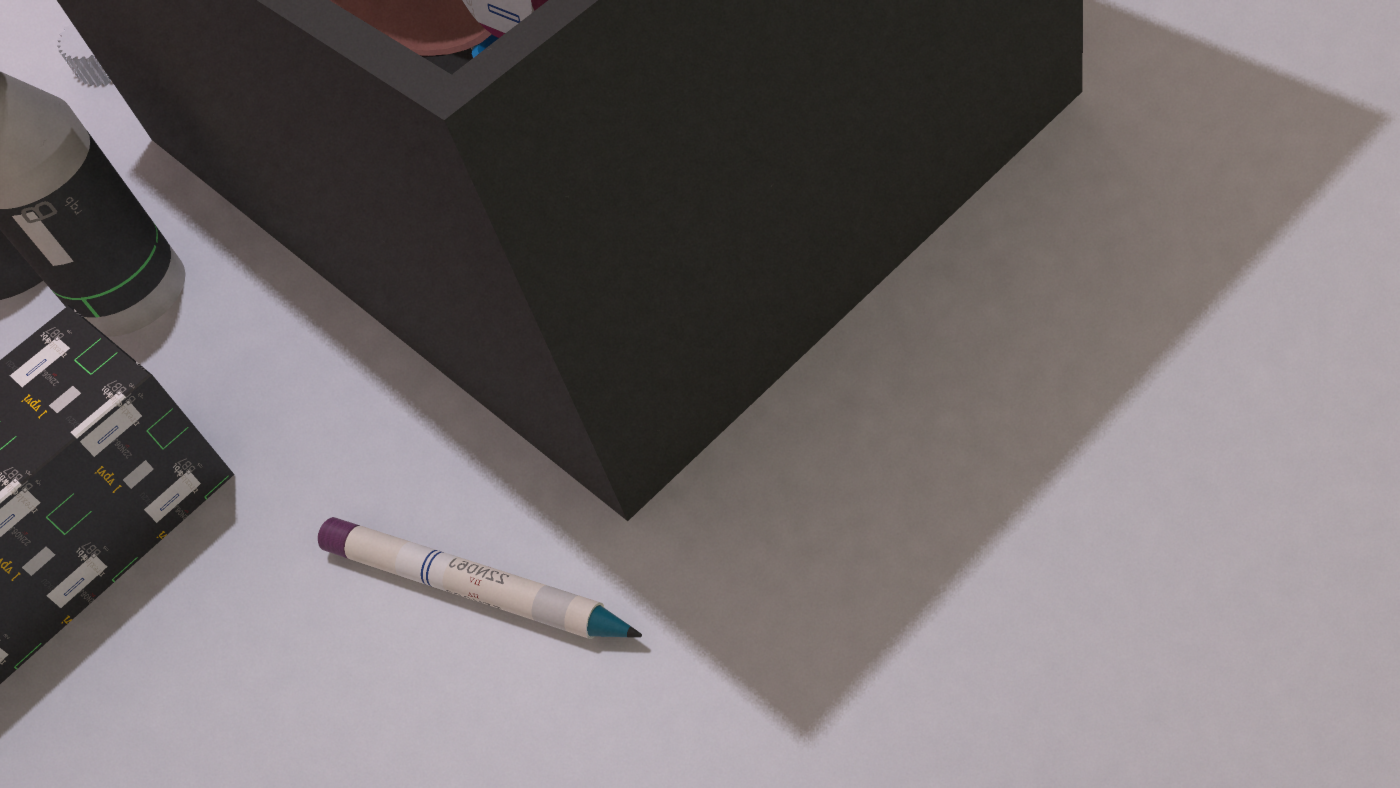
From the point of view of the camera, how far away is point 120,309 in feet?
2.294

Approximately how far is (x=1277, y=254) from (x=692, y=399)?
251mm

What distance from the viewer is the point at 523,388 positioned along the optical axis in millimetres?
562

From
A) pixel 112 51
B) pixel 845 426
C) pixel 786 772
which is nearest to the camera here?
pixel 786 772

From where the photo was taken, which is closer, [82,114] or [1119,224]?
[1119,224]

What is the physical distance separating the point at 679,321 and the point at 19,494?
267 mm

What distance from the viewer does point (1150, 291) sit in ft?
1.973

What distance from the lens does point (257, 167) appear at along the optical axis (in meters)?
0.646

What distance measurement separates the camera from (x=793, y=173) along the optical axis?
0.547 meters

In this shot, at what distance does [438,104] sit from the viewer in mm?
419

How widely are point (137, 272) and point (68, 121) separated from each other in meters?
0.081

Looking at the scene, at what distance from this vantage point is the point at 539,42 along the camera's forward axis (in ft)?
1.399

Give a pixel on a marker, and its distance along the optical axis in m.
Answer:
(472, 580), 0.567 m

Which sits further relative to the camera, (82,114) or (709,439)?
(82,114)

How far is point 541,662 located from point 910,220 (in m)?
0.245

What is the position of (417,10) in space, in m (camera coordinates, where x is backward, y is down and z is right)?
(-0.654, -0.174, -0.128)

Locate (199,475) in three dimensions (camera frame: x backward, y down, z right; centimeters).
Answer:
(-62.7, 3.5, -21.7)

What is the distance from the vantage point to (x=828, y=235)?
0.586m
